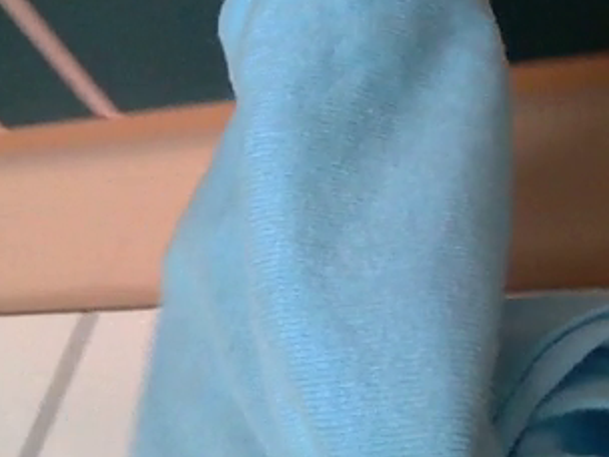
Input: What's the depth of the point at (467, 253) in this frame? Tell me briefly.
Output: 0.081m or so.
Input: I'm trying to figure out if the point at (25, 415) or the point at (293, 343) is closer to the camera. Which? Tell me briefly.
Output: The closer one is the point at (293, 343).
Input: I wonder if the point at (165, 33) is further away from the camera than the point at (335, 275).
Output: Yep.
